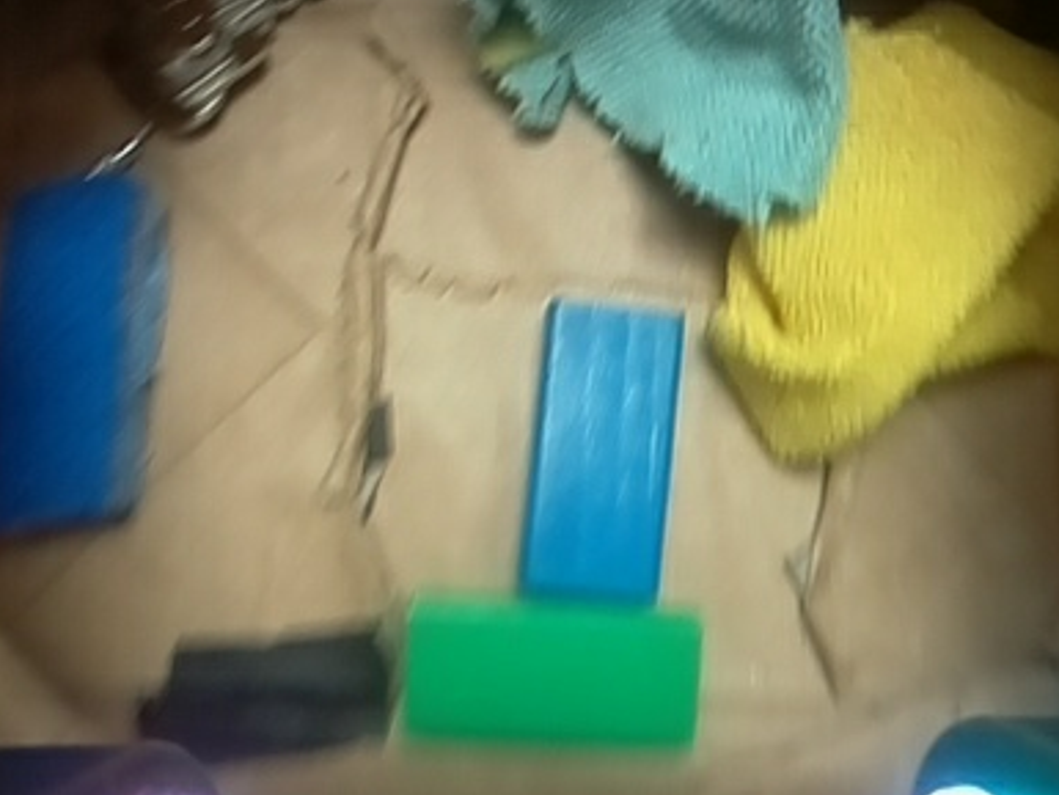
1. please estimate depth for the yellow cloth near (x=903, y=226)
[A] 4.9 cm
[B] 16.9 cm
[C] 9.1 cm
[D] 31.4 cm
B
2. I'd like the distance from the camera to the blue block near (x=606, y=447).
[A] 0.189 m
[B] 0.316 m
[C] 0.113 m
A
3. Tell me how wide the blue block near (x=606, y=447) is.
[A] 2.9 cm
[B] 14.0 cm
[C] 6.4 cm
A
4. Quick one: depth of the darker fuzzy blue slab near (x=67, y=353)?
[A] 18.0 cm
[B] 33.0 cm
A
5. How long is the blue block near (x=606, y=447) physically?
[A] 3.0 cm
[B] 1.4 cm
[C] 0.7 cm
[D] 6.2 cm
D
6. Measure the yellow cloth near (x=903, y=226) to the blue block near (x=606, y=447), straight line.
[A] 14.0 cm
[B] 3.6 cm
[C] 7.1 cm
C
